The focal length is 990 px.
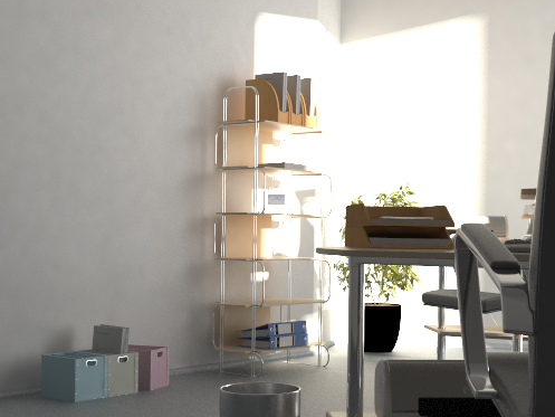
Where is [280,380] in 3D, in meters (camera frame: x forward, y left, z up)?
(5.18, -0.02, -0.90)

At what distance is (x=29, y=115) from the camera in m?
4.73

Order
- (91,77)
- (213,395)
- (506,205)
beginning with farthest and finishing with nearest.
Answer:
(506,205)
(91,77)
(213,395)

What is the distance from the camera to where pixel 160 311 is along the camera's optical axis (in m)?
5.33

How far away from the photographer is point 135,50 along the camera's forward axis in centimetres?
522

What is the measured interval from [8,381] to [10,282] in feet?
1.50

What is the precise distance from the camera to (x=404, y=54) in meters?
7.03

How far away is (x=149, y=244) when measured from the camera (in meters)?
5.28

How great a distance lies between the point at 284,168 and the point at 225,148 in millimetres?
346

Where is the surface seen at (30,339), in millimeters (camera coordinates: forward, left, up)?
(4720, 1157, -615)

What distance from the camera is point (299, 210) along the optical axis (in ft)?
20.4

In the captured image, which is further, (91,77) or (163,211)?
(163,211)

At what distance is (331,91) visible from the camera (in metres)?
6.83

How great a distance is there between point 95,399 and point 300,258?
152 cm

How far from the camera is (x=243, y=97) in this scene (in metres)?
5.84

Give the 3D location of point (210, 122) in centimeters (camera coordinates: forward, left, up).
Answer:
(563, 37, 48)

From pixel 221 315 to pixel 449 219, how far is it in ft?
10.8

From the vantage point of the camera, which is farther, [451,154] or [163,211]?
[451,154]

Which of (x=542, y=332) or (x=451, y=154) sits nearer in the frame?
(x=542, y=332)

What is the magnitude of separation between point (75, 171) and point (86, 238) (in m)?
0.34

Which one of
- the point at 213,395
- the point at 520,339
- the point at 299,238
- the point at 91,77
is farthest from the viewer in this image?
the point at 299,238

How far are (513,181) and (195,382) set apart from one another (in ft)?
9.52

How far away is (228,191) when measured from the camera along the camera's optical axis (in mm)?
5738
